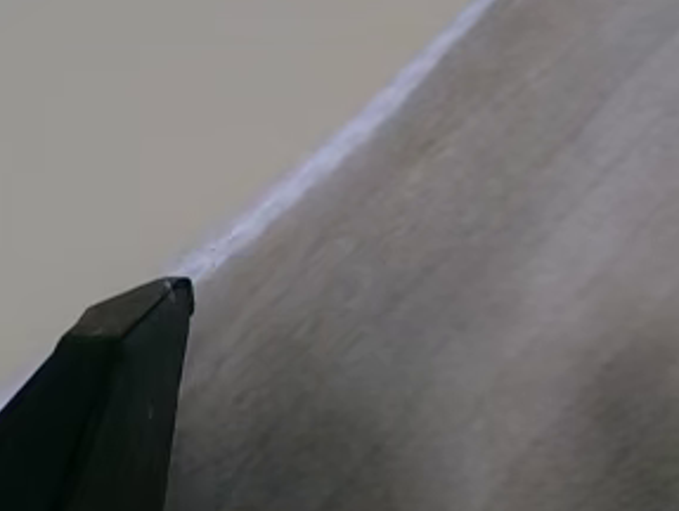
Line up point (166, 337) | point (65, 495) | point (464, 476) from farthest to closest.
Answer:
point (464, 476)
point (166, 337)
point (65, 495)

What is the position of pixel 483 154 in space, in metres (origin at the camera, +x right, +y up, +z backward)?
(0.031, 0.021, -0.196)

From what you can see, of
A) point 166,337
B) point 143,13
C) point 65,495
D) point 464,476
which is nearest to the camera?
point 65,495

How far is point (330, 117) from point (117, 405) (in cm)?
13.0

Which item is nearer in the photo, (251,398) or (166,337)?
(166,337)

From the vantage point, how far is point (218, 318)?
0.189 metres

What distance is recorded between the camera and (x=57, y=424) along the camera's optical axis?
87 millimetres

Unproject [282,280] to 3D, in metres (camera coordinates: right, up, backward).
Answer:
(-0.011, -0.005, -0.191)

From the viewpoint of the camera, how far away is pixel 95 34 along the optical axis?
23.2 cm

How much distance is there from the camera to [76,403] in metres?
0.090

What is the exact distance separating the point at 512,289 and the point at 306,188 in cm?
5.1

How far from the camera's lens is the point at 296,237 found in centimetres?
19.6

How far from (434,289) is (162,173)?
0.069m

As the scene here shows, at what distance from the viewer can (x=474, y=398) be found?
0.175 meters

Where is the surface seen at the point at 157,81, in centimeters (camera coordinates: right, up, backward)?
(-4.4, 4.2, -22.3)

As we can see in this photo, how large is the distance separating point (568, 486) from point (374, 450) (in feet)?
0.117

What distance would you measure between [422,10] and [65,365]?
155 mm

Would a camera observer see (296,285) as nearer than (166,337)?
No

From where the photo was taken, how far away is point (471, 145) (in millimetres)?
197

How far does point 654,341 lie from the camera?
0.584 feet

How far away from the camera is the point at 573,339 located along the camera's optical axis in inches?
7.04

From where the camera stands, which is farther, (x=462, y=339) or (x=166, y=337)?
(x=462, y=339)

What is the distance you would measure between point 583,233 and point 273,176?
68 mm
